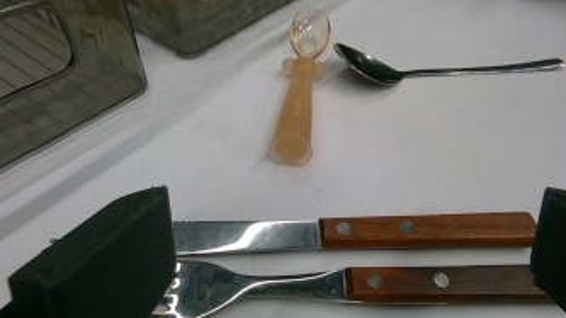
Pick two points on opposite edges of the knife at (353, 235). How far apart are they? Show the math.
Actual size ≈ 1.3 cm
Opposite edges: (353, 218), (354, 248)
Size in pixels = √((354 − 353)² + (248 − 218)²) = 30 px
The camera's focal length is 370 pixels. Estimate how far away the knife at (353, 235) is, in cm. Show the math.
Distance = focal length × actual size / size in pixels = 370 × 1.3 / 30 = 16.0 cm
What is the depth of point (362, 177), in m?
0.187
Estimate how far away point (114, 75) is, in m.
0.188
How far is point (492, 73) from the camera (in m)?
0.262
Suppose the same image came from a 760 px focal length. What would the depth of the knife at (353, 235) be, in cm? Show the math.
Distance = focal length × actual size / size in pixels = 760 × 1.3 / 30 = 32.9 cm
